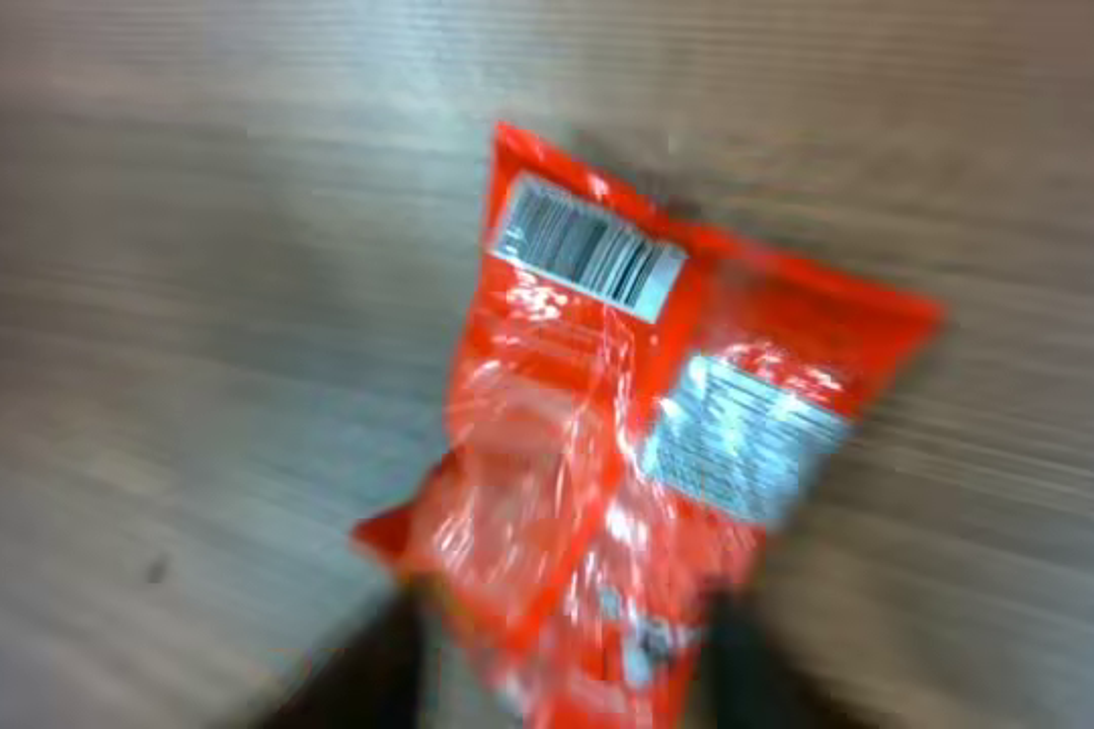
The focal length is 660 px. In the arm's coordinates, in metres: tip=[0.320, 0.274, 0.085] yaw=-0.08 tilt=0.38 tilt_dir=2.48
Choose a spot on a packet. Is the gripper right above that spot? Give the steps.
Packet: at (677, 361)
Going straight down, the gripper lands at: (649, 458)
Offset right in the image ≈ 0.005 m
Offset up in the image ≈ 0.022 m
Image right, in the arm's axes = (cos(yaw), sin(yaw)) = (cos(-0.08), sin(-0.08)) = (0.997, -0.080)
Image up, in the arm's axes = (-sin(yaw), cos(yaw)) = (0.080, 0.997)
Move = offset right × image right + offset up × image up = 0.005 × (0.997, -0.080) + 0.022 × (0.080, 0.997) = (0.007, 0.022) m
New position = tip + move = (0.320, 0.274) + (0.007, 0.022) = (0.327, 0.296) m
Length of the move = √(0.007² + 0.022²) = 0.023 m
Lined up (within 0.02 m)? 0.023 ≥ 0.02, so no
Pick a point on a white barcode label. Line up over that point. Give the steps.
White barcode label: at (564, 239)
Going straight down, the gripper lands at: (649, 458)
Offset right in the image ≈ -0.021 m
Offset up in the image ≈ 0.048 m
Image right, in the arm's axes = (cos(yaw), sin(yaw)) = (cos(-0.08), sin(-0.08)) = (0.997, -0.080)
Image up, in the arm's axes = (-sin(yaw), cos(yaw)) = (0.080, 0.997)
Move = offset right × image right + offset up × image up = -0.021 × (0.997, -0.080) + 0.048 × (0.080, 0.997) = (-0.017, 0.050) m
New position = tip + move = (0.320, 0.274) + (-0.017, 0.050) = (0.303, 0.324) m
Length of the move = √((-0.017)² + 0.050²) = 0.053 m
Lined up already (within 0.02 m)? 0.053 ≥ 0.02, so no
